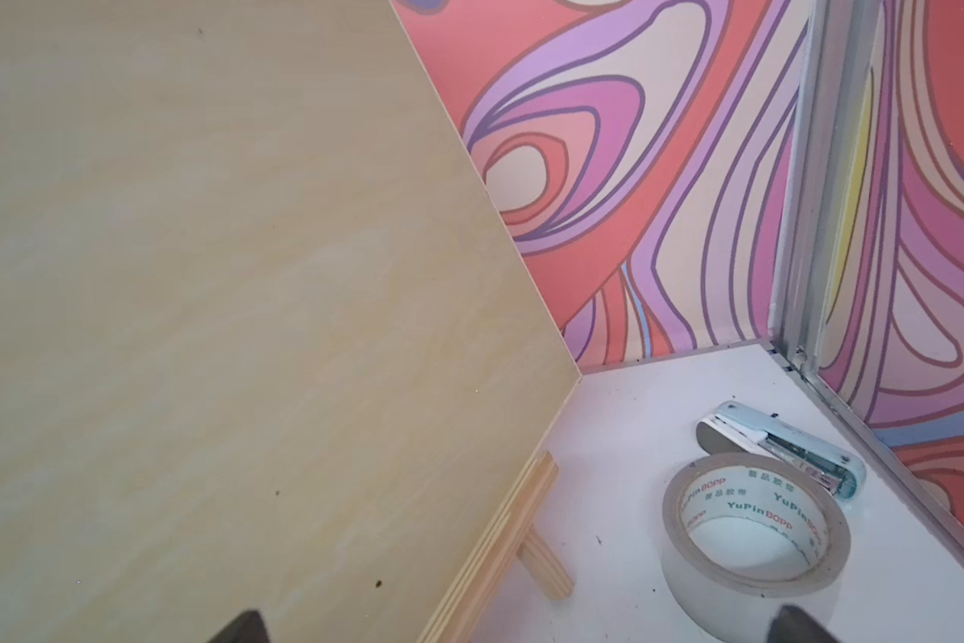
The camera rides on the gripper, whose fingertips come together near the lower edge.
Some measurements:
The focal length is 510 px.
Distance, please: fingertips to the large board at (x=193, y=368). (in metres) 0.140
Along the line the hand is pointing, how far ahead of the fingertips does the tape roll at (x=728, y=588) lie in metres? 0.126
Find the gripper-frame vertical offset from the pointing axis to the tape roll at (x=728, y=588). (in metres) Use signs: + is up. -0.139
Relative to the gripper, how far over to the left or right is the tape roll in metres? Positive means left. -0.106
